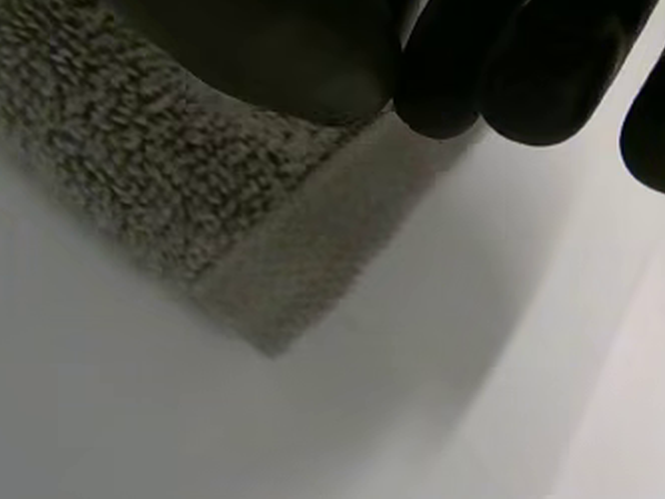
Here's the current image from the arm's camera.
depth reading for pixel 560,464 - 7 inches
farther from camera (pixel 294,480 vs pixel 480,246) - Pixel 480,246
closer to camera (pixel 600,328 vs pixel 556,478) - Pixel 556,478
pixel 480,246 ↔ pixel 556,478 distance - 2 inches
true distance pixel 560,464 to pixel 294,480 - 3 inches
